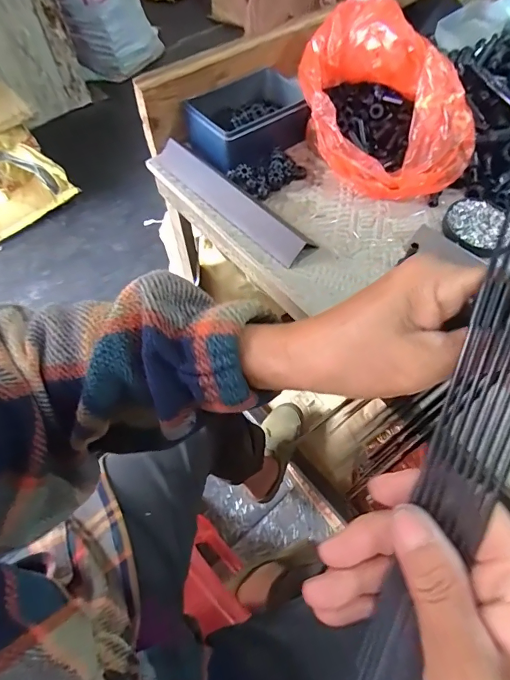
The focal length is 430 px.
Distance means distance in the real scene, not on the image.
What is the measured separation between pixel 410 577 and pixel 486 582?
0.026 metres

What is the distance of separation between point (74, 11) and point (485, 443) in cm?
277.8

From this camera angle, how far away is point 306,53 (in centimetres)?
53.6

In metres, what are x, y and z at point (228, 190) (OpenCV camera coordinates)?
(-0.030, -0.187, 0.521)

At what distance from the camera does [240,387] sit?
0.219 meters

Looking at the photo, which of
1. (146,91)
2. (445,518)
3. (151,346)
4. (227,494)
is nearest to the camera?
(445,518)

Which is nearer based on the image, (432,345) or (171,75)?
(432,345)

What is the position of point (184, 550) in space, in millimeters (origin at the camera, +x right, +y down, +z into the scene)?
(-82, 255, 545)

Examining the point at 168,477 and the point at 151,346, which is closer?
the point at 151,346

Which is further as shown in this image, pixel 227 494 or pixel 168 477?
pixel 227 494

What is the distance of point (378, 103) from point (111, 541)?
636mm

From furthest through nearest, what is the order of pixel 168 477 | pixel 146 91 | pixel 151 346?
pixel 168 477 → pixel 146 91 → pixel 151 346

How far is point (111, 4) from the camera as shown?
1.998m

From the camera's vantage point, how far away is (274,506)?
1108 millimetres

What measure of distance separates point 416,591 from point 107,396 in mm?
180

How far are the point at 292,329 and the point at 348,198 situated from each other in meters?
0.382

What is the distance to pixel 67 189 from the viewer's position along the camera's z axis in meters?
1.626

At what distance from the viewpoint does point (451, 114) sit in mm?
499

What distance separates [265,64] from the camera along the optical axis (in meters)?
0.573

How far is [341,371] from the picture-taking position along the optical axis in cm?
19.0

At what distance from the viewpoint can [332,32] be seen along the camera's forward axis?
520 millimetres

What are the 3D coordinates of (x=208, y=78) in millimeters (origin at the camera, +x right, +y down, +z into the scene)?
(-57, -340, 540)

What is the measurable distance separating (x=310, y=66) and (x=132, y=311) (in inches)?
18.81
